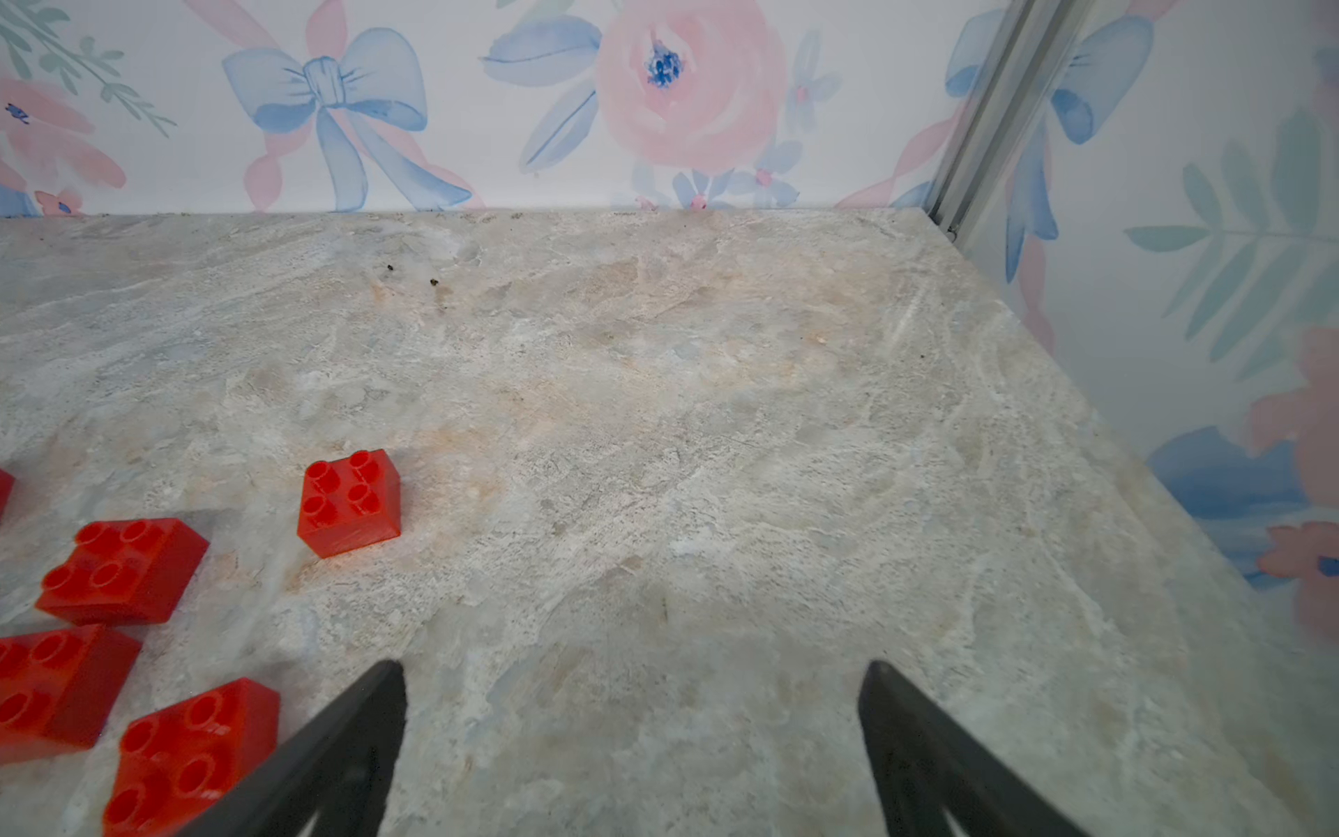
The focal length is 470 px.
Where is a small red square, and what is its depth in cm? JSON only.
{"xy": [351, 489], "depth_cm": 19.0}
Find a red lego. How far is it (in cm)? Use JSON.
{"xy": [127, 570], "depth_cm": 16.9}
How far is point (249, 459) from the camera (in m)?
0.227
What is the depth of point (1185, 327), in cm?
25.4
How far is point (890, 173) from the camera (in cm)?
41.0
